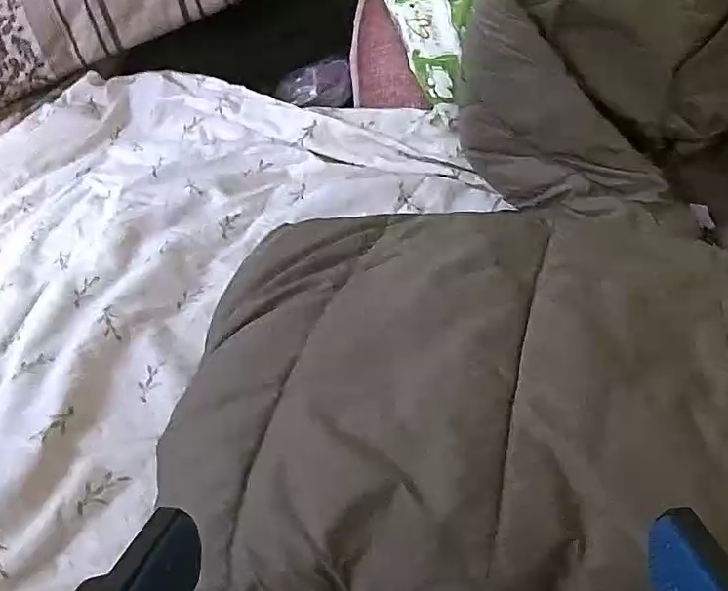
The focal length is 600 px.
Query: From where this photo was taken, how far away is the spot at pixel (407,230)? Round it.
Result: 26cm
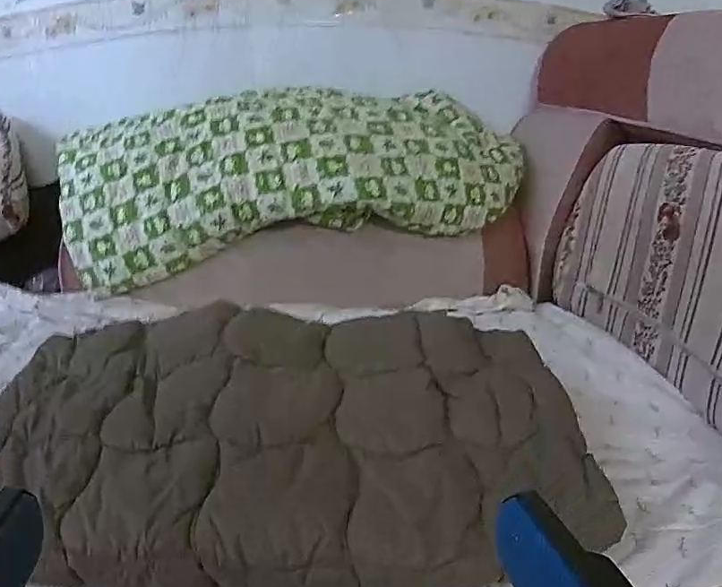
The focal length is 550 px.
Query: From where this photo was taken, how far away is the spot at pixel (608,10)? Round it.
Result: 94cm
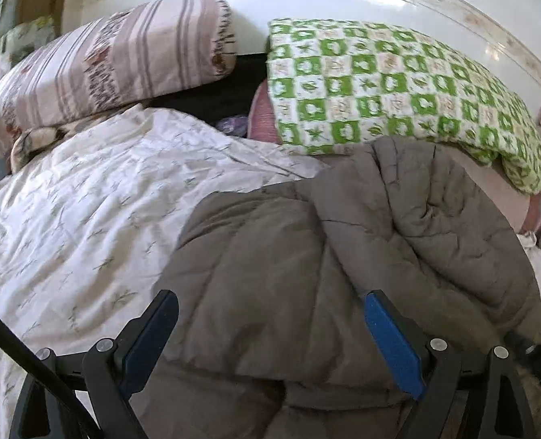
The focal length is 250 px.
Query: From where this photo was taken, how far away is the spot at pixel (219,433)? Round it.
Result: 10cm
